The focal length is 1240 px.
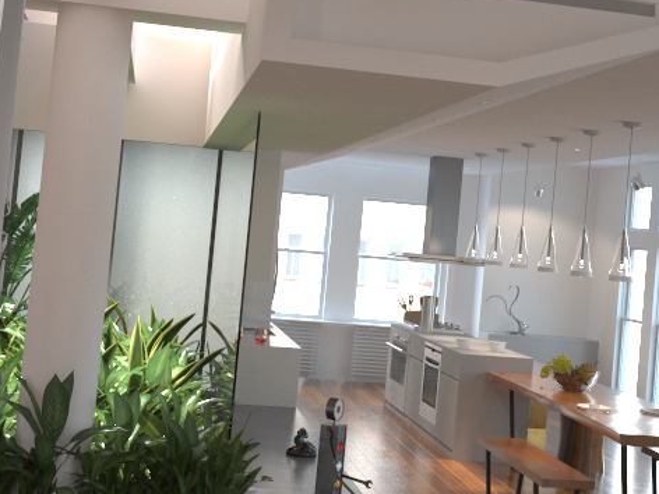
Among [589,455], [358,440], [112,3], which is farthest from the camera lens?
[358,440]

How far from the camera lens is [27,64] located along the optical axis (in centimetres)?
957

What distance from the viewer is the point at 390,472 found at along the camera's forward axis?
9.03 m

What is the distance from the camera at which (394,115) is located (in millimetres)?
5911

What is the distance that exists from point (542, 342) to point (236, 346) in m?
8.07

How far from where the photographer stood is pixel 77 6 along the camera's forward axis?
5.44 metres

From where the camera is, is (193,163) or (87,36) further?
(193,163)

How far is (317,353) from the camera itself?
567 inches

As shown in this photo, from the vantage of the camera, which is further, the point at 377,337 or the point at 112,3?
the point at 377,337

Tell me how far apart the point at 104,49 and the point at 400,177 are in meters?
9.31

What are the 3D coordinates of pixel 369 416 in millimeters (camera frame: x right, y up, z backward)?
(381, -1593, -11770)

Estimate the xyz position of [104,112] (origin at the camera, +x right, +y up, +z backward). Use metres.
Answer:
(-0.98, 0.59, -5.47)

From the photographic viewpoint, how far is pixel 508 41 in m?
4.67

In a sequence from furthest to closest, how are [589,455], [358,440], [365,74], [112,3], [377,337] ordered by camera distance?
[377,337]
[358,440]
[589,455]
[112,3]
[365,74]

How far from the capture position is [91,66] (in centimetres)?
544

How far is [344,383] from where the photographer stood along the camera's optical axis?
1431 cm

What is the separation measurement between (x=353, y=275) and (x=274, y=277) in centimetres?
285

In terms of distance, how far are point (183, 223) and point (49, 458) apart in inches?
183

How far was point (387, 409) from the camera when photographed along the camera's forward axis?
12.4 m

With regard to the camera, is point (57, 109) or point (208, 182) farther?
point (208, 182)

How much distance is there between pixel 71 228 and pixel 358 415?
6.72 metres

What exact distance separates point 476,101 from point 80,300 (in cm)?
196

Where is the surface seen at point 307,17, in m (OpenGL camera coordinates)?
(-0.08, 0.85, -4.56)
